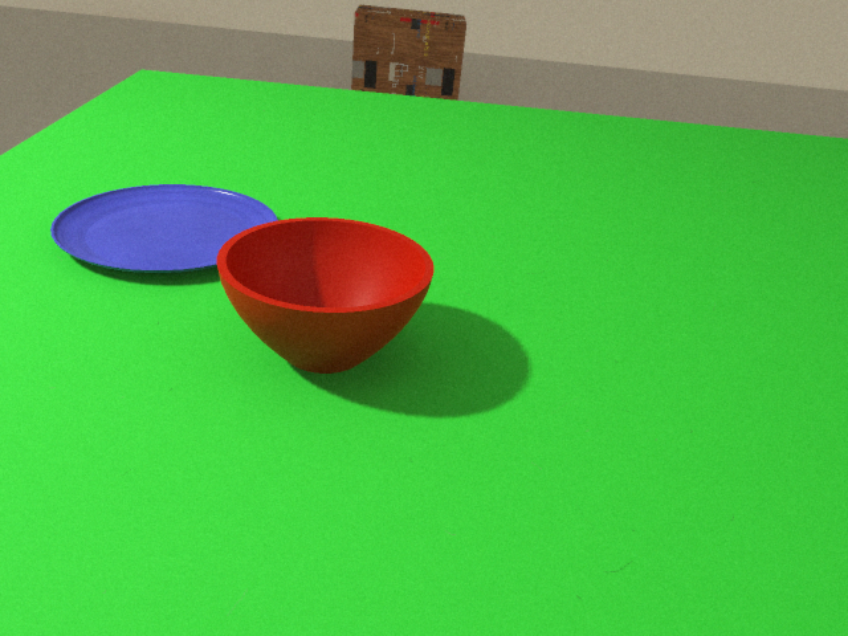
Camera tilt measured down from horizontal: 30°
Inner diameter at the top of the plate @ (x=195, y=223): 140 mm
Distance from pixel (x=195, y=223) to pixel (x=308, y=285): 148 mm
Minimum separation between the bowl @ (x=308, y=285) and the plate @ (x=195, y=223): 59 mm
